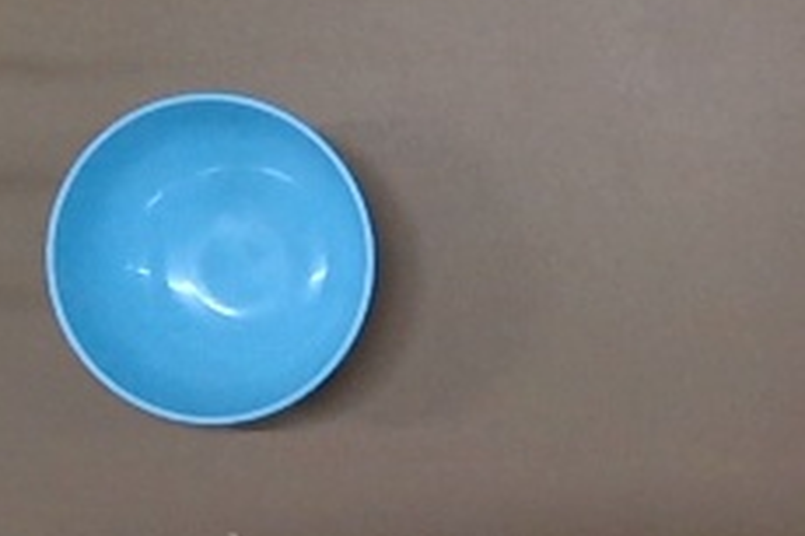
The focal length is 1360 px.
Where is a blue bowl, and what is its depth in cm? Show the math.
Pixel: (211, 253)
Opposite edges: (210, 96), (210, 422)
Span in the image = 422 − 96 = 326 px
Real span ≈ 13.5 cm
Distance = focal length × real span / span in the image = 1360 × 13.5 / 326 = 56.3 cm
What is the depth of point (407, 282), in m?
0.594
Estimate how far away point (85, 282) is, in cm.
56.5
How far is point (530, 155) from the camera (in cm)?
59.1
